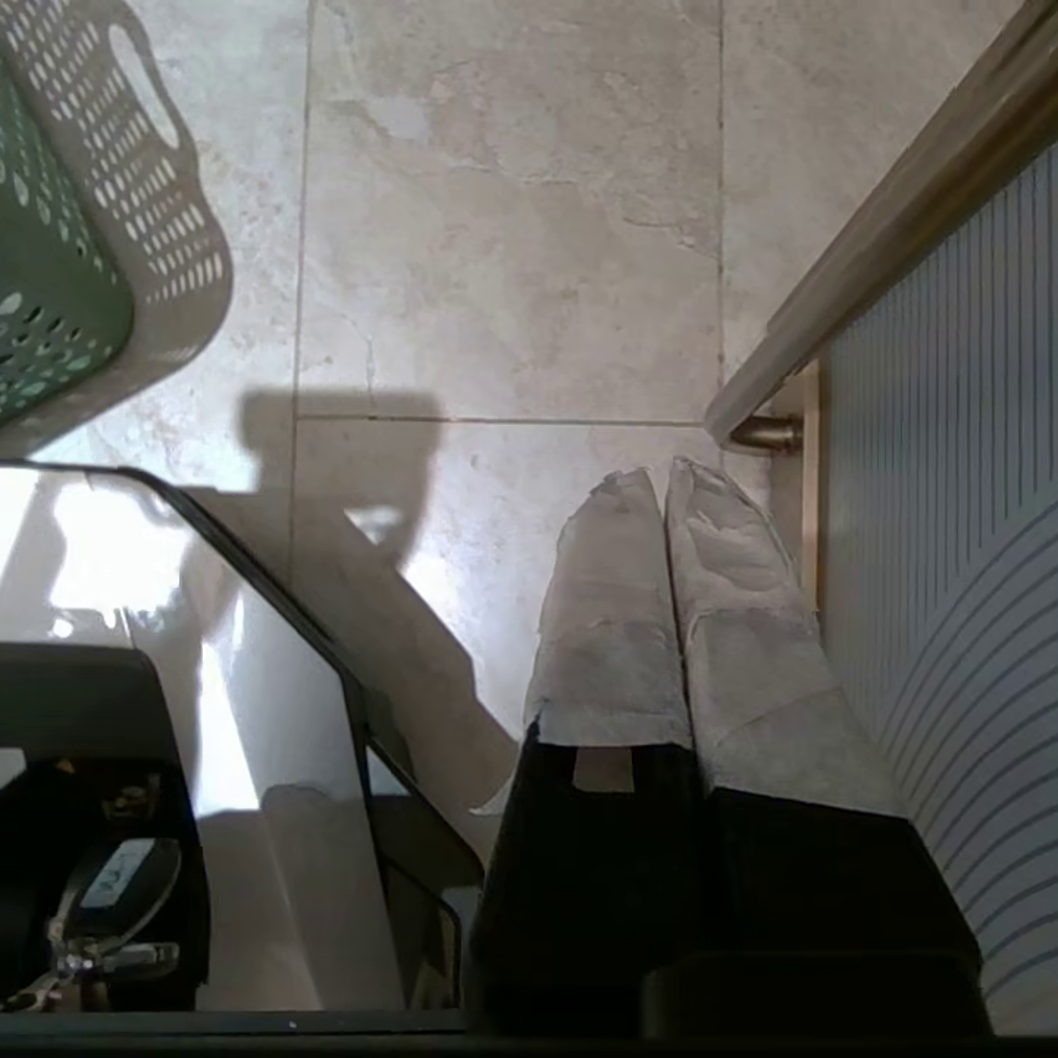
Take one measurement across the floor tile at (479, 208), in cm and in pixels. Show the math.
Real span ~ 32.0 cm
Edge pixels: (307, 207), (716, 211)
Span in pixels = sqrt((716 - 307)**2 + (211 - 207)**2) = 409 px
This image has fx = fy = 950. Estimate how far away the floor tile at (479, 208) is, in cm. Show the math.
Distance from the camera = focal length * real span / span in pixels = 950 * 32.0 / 409 = 74.3 cm
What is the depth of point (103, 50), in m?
0.740
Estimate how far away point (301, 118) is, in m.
0.740
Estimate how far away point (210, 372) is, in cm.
72.5
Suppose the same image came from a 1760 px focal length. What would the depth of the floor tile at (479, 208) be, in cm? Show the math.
Distance from the camera = focal length * real span / span in pixels = 1760 * 32.0 / 409 = 137.7 cm
